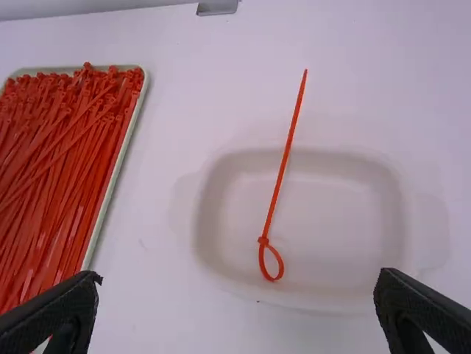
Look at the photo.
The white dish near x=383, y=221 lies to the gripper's right.
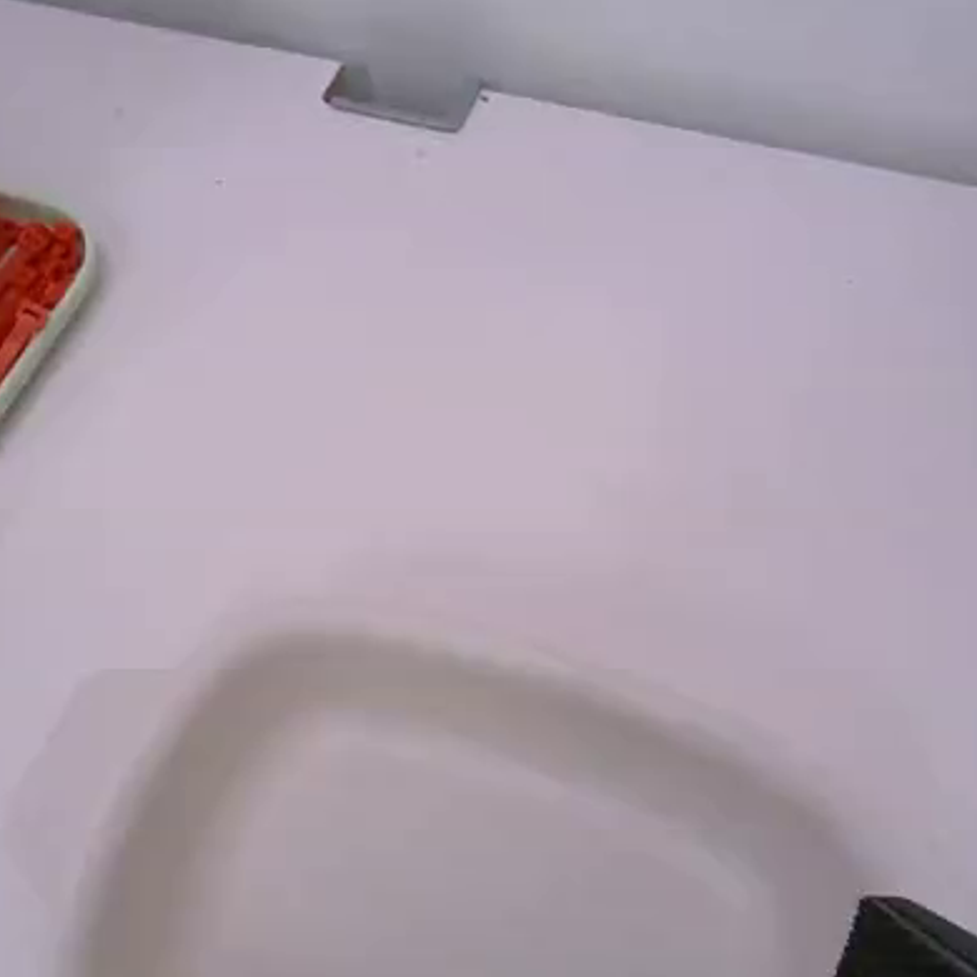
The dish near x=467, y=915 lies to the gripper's right.
